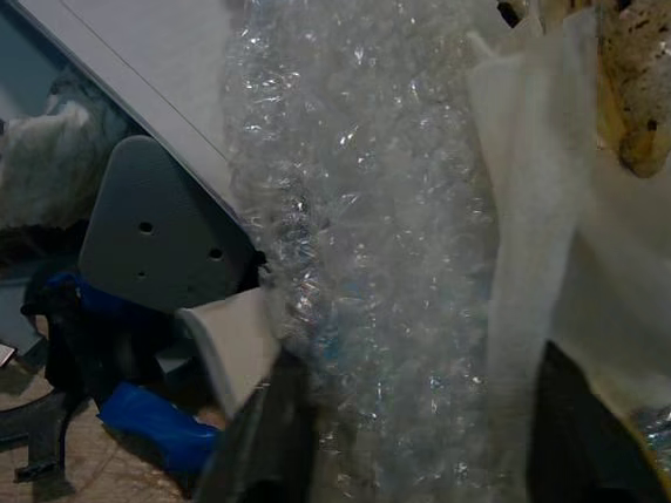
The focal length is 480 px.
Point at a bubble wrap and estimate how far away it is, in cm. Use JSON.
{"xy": [360, 184], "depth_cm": 9.1}
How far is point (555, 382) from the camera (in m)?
0.076
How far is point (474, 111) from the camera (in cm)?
10.0
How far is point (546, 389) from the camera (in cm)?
7.6
